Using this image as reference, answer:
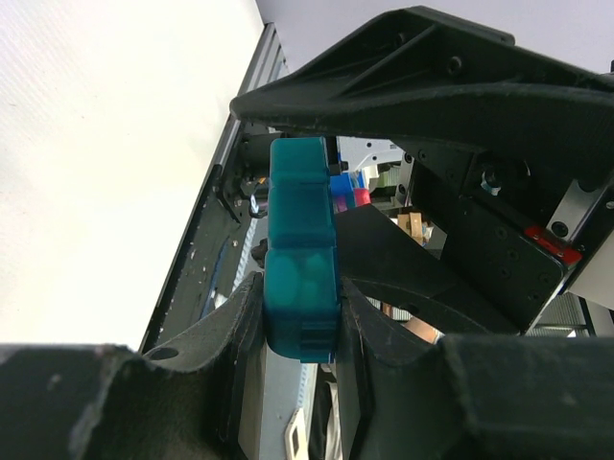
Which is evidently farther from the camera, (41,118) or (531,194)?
(41,118)

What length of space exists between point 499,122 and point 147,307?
32.8 cm

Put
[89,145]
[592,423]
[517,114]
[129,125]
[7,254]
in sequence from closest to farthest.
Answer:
[592,423], [517,114], [7,254], [89,145], [129,125]

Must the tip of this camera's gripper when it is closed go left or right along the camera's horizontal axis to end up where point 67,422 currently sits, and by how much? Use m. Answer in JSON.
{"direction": "left", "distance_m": 0.016}

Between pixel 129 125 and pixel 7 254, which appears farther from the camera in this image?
pixel 129 125

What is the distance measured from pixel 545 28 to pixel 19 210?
2.578 ft

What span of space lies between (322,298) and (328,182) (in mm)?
48

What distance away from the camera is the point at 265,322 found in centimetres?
11.3

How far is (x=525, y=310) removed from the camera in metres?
0.151

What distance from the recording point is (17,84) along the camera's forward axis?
9.33 inches

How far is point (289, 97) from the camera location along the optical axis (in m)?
0.131

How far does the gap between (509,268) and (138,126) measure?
0.324m

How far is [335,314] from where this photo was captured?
0.355ft

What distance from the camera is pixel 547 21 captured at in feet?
2.058

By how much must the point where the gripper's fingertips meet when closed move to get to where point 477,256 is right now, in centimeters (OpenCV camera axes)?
(7.7, -0.8, 1.4)

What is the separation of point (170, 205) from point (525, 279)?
33.1cm

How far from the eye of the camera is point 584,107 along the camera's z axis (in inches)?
3.67

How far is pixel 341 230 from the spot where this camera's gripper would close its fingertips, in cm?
5.4

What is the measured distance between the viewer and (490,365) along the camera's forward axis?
0.110 feet

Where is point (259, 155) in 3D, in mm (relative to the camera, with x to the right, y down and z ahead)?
(-67, -105, 518)

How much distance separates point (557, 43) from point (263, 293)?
0.785 meters

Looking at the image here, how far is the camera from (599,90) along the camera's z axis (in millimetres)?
96

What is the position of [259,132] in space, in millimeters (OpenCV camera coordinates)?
(-76, -155, 589)

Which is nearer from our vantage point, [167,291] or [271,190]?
[271,190]

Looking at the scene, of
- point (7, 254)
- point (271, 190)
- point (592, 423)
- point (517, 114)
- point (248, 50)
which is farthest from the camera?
point (248, 50)

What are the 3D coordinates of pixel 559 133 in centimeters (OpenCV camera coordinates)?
(6.7, -2.6, 9.9)

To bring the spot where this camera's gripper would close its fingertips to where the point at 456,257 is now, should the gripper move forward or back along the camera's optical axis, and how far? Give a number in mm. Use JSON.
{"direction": "forward", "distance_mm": 26}
